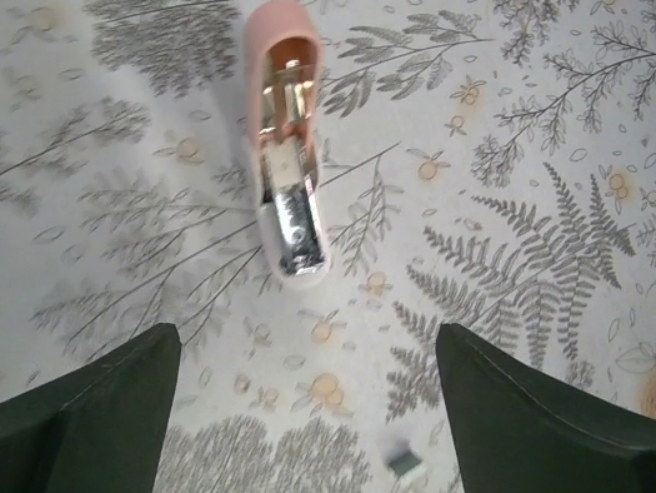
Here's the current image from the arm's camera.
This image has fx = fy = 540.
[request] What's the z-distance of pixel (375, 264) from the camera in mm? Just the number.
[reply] 244
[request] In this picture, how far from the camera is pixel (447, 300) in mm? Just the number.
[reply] 254
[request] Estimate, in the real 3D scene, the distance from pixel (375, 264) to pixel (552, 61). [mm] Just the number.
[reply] 135
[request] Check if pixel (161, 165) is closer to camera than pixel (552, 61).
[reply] Yes.
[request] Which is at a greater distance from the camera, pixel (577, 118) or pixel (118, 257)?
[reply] pixel (577, 118)
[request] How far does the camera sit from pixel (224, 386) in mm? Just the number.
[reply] 226
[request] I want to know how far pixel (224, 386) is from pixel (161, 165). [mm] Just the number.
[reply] 95
